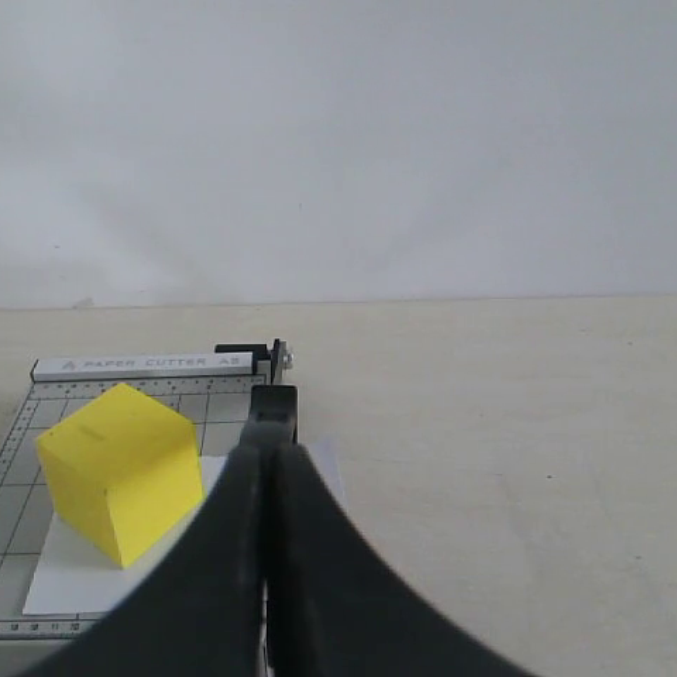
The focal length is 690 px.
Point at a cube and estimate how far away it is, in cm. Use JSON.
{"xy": [120, 471], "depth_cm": 35.2}
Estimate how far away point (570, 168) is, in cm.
56.7
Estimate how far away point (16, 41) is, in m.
0.536
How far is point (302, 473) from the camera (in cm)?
10.6
